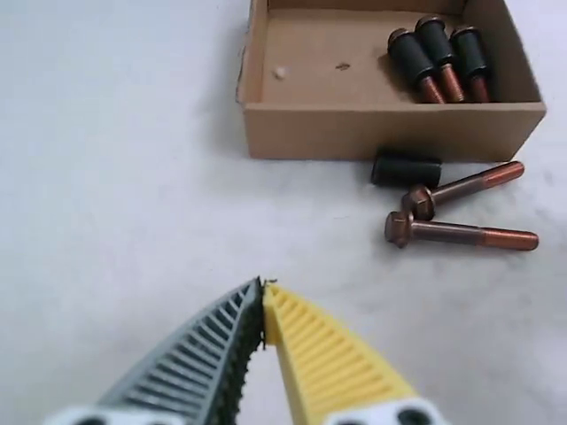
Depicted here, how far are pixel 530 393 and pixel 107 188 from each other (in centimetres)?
29.2

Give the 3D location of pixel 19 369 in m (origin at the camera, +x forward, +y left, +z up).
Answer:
(0.208, 0.138, -0.082)

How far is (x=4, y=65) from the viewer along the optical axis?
34.7cm

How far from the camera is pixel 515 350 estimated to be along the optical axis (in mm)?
239

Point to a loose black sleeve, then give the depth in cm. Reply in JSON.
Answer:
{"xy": [405, 171], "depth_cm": 28.7}

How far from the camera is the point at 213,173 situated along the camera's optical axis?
11.67 inches

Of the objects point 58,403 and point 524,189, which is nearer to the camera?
point 58,403

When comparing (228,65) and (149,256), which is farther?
(228,65)

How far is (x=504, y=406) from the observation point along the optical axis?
22.0 cm

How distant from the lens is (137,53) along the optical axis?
0.376 meters

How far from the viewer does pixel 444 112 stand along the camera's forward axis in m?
0.269

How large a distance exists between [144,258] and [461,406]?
0.200m

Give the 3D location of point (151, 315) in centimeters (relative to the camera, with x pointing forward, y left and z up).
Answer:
(22.8, 7.5, -5.9)

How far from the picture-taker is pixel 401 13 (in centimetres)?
42.7

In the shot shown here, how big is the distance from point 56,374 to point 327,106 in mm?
222

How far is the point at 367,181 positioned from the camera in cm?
30.8

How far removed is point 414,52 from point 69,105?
292mm

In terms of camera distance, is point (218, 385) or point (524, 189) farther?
point (524, 189)

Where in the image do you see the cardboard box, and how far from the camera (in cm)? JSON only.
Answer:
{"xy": [390, 134], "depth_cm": 28.7}
